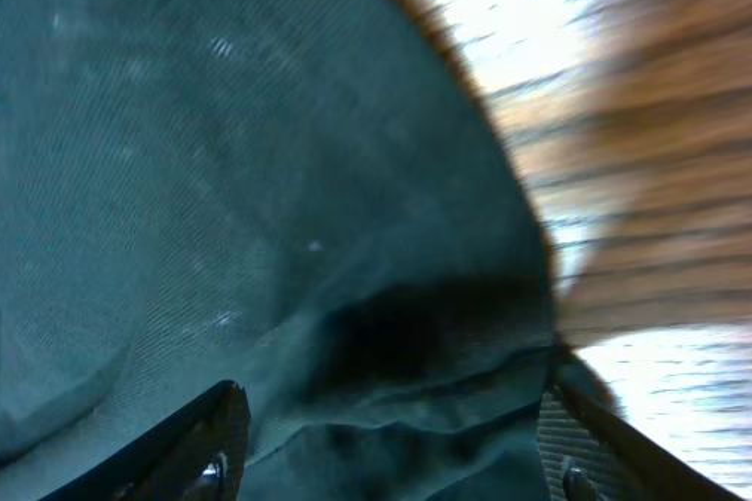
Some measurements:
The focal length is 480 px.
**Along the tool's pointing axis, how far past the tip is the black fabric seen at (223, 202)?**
2.7 cm

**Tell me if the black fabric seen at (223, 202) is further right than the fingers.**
No

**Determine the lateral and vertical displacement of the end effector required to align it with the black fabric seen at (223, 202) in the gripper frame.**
3.7 cm to the left, 3.3 cm up

